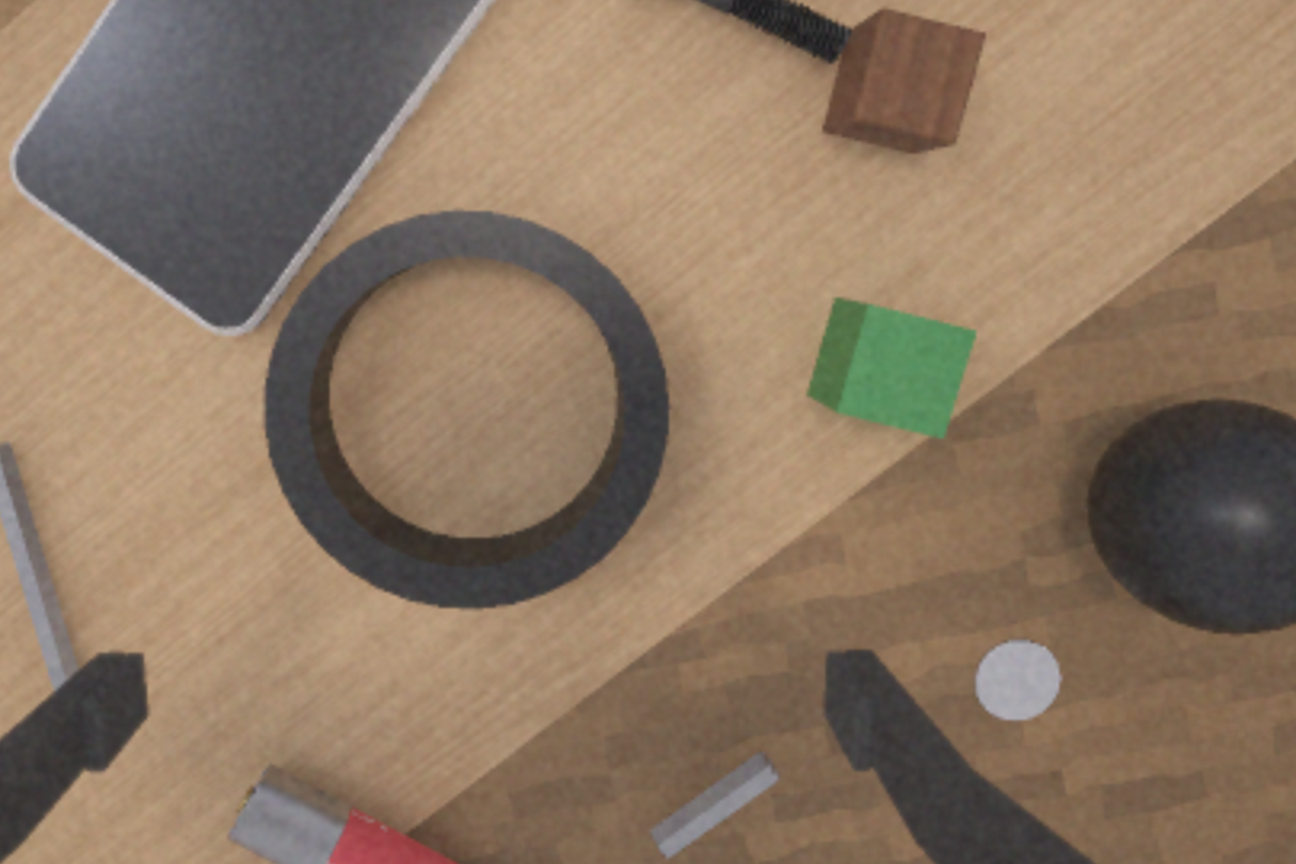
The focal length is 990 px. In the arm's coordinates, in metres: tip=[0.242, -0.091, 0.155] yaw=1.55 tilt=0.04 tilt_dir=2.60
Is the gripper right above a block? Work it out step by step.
Block: pixel (891, 366)
Going straight down, the gripper lands at: (509, 472)
Error right in the image ≈ 0.092 m
Error up in the image ≈ 0.032 m
Image right, in the arm's axes = (cos(yaw), sin(yaw)) = (cos(1.55), sin(1.55)) = (0.021, 1.000)
Image up, in the arm's axes = (-sin(yaw), cos(yaw)) = (-1.000, 0.021)
Move = error right × image right + error up × image up = 0.092 × (0.021, 1.000) + 0.032 × (-1.000, 0.021) = (-0.030, 0.093) m
Target = tip + move = (0.242, -0.091) + (-0.030, 0.093) = (0.212, 0.002) m
Length of the move = √((-0.030)² + 0.093²) = 0.098 m
Lined up (within 0.02 m)? 0.098 ≥ 0.02, so no
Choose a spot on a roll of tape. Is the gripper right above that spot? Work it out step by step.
Roll of tape: pixel (385, 532)
Going straight down, the gripper lands at: (509, 472)
Error right in the image ≈ -0.031 m
Error up in the image ≈ -0.011 m
Image right, in the arm's axes = (cos(yaw), sin(yaw)) = (cos(1.55), sin(1.55)) = (0.021, 1.000)
Image up, in the arm's axes = (-sin(yaw), cos(yaw)) = (-1.000, 0.021)
Move = error right × image right + error up × image up = -0.031 × (0.021, 1.000) + (-0.011) × (-1.000, 0.021) = (0.010, -0.031) m
Target = tip + move = (0.242, -0.091) + (0.010, -0.031) = (0.252, -0.122) m
Length of the move = √(0.010² + (-0.031)²) = 0.033 m
Lined up (within 0.02 m)? 0.033 ≥ 0.02, so no
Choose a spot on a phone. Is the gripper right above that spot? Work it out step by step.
Phone: pixel (292, 24)
Going straight down, the gripper lands at: (509, 472)
Error right in the image ≈ -0.050 m
Error up in the image ≈ 0.114 m
Image right, in the arm's axes = (cos(yaw), sin(yaw)) = (cos(1.55), sin(1.55)) = (0.021, 1.000)
Image up, in the arm's axes = (-sin(yaw), cos(yaw)) = (-1.000, 0.021)
Move = error right × image right + error up × image up = -0.050 × (0.021, 1.000) + 0.114 × (-1.000, 0.021) = (-0.115, -0.048) m
Target = tip + move = (0.242, -0.091) + (-0.115, -0.048) = (0.127, -0.139) m
Length of the move = √((-0.115)² + (-0.048)²) = 0.125 m
Lined up (within 0.02 m)? 0.125 ≥ 0.02, so no
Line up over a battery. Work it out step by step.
Battery: pixel (363, 862)
Going straight down, the gripper lands at: (509, 472)
Error right in the image ≈ -0.039 m
Error up in the image ≈ -0.100 m
Image right, in the arm's axes = (cos(yaw), sin(yaw)) = (cos(1.55), sin(1.55)) = (0.021, 1.000)
Image up, in the arm's axes = (-sin(yaw), cos(yaw)) = (-1.000, 0.021)
Move = error right × image right + error up × image up = -0.039 × (0.021, 1.000) + (-0.100) × (-1.000, 0.021) = (0.099, -0.041) m
Target = tip + move = (0.242, -0.091) + (0.099, -0.041) = (0.341, -0.132) m
Length of the move = √(0.099² + (-0.041)²) = 0.107 m
Lined up before the move (within 0.02 m)? 0.107 ≥ 0.02, so no
